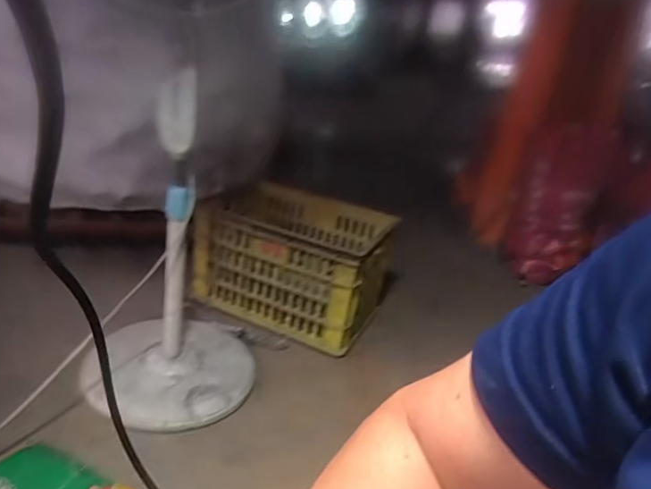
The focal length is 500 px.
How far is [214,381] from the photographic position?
3.504ft

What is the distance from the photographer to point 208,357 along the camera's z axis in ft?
3.580

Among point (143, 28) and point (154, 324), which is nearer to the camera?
point (143, 28)

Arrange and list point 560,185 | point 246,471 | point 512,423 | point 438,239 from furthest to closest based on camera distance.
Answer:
point 438,239, point 560,185, point 246,471, point 512,423

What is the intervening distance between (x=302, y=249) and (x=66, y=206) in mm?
865

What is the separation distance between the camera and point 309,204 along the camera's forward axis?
144.5 cm

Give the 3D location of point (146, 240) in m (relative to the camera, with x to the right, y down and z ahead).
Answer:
(-0.509, -0.009, 1.402)

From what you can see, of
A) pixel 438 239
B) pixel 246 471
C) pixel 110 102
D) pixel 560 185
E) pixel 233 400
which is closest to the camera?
pixel 246 471

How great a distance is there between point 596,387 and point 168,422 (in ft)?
2.967

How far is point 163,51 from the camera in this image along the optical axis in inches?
37.66

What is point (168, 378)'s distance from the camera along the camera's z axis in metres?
1.035

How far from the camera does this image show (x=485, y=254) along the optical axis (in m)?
1.930

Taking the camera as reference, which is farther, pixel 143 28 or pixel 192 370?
pixel 192 370

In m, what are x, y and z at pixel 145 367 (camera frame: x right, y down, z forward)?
(-0.386, 0.264, 1.049)

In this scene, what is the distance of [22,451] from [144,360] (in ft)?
0.937

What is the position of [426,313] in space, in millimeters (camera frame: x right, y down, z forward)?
(391, 270, 1986)

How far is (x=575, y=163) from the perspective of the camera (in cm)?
175.3

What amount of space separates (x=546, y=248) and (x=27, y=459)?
1494 millimetres

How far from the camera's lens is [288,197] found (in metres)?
1.481

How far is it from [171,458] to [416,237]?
1.251 metres

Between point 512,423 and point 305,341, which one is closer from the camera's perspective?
point 512,423

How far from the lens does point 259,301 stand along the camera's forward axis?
129.3 centimetres

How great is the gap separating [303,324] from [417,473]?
3.298 feet
